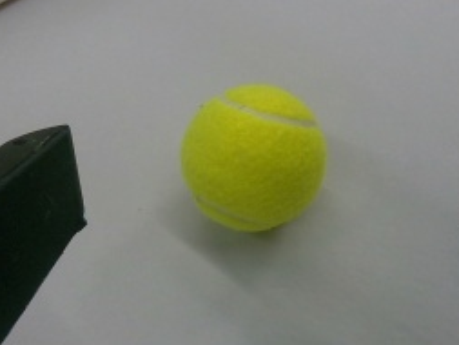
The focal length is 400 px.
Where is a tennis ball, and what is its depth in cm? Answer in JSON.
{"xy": [253, 155], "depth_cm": 15.5}
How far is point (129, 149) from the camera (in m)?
0.238
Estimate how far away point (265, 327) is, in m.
0.168
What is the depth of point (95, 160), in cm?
23.3
